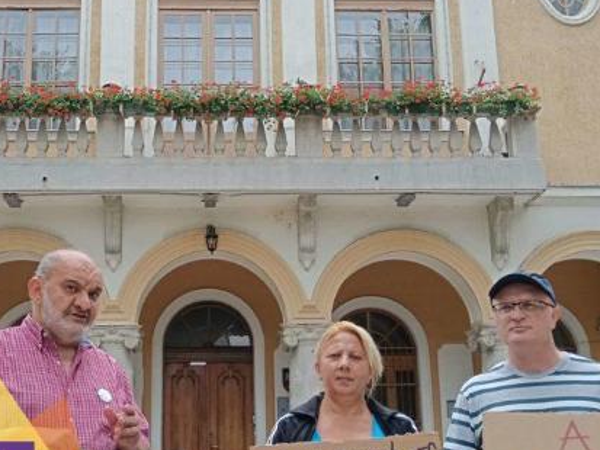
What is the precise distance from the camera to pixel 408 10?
1432 centimetres

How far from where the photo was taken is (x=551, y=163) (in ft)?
44.6

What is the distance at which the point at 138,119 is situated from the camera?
1211cm

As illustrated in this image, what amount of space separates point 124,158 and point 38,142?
1.17 m

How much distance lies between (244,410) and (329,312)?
116 inches

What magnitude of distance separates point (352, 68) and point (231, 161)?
9.91ft

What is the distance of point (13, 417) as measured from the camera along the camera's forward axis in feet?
11.7

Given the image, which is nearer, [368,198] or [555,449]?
[555,449]

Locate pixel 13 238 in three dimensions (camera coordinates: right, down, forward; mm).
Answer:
(-3884, 189, 12296)

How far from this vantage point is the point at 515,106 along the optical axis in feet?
40.9

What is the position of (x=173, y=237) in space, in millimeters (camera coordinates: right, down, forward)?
(-1719, 168, 12474)

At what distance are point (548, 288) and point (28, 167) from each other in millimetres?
8995

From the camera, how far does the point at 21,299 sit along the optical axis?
14416 mm

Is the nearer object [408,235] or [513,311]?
[513,311]

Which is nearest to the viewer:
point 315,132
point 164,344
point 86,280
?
point 86,280

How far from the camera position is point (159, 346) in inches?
569

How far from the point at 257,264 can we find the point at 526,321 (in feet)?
28.5

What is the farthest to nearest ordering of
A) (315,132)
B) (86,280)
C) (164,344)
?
1. (164,344)
2. (315,132)
3. (86,280)

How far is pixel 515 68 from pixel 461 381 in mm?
4903

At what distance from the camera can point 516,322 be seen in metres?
4.00

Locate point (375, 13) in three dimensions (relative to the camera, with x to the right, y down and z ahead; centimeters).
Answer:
(115, -323, 1425)

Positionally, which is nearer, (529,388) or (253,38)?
(529,388)

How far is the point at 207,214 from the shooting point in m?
12.5
